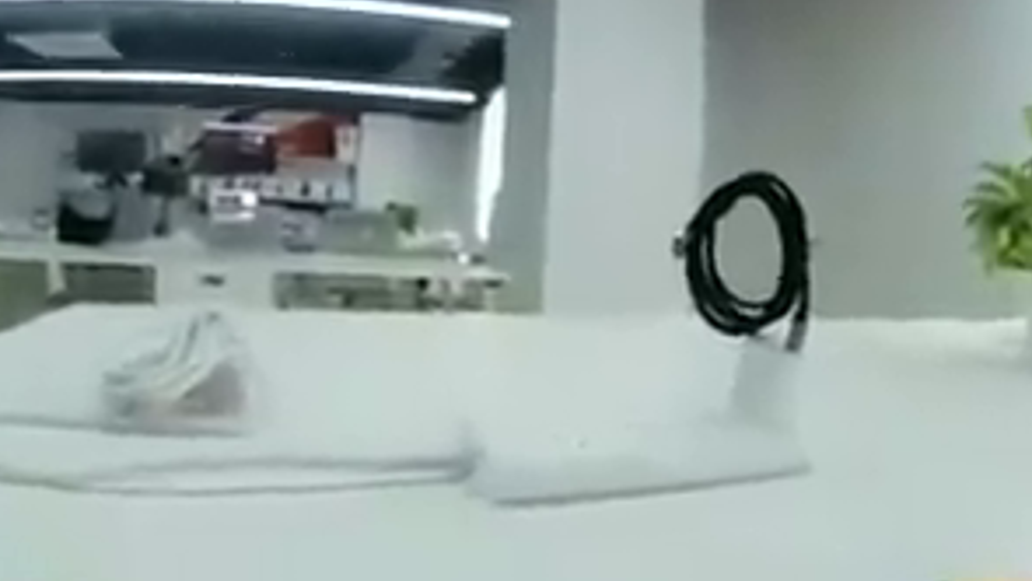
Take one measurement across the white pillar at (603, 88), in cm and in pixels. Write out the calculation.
Physical size ~ 88.4 cm
Edge pixels: (507, 84), (699, 93)
Size in pixels = sqrt((699 - 507)**2 + (93 - 84)**2) = 192 px
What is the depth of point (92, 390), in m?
0.493
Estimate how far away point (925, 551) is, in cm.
27.8
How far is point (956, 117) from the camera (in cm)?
242.6
